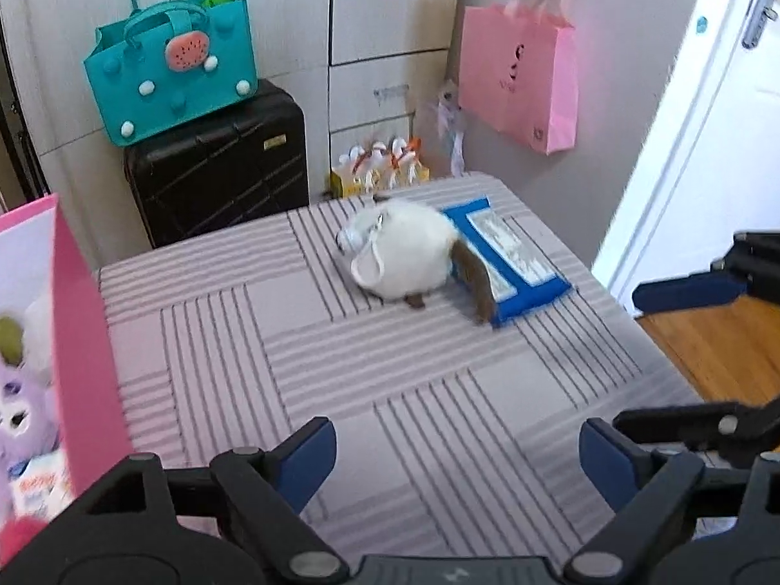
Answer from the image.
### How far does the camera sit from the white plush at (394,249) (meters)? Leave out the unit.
0.32

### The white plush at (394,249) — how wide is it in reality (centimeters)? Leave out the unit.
8

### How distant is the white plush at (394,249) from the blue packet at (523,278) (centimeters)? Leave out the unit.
11

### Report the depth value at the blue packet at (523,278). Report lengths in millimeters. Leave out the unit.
379

